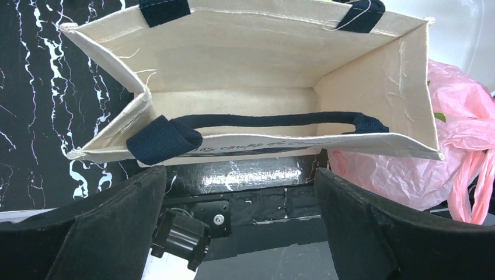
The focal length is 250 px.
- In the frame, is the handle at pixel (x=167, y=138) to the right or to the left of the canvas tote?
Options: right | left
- left
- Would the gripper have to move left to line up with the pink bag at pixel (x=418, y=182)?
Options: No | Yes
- No
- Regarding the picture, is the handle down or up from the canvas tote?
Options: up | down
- down
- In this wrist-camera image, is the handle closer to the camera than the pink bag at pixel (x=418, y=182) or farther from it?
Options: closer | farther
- closer
